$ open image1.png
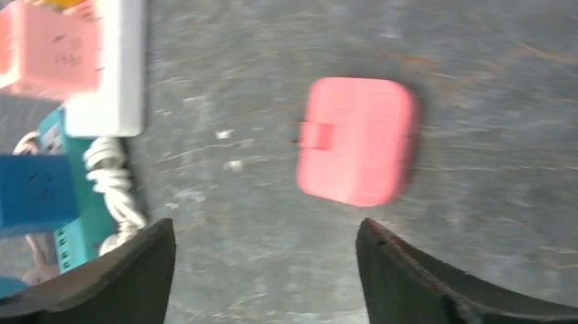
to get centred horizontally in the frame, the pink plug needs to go right.
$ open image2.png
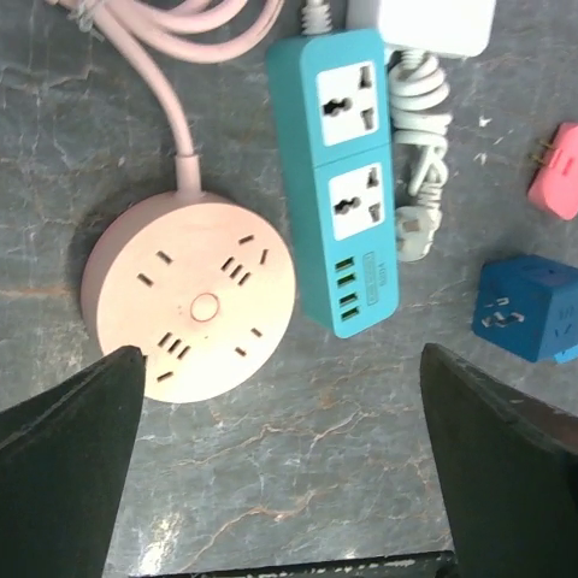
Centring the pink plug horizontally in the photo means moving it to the left.
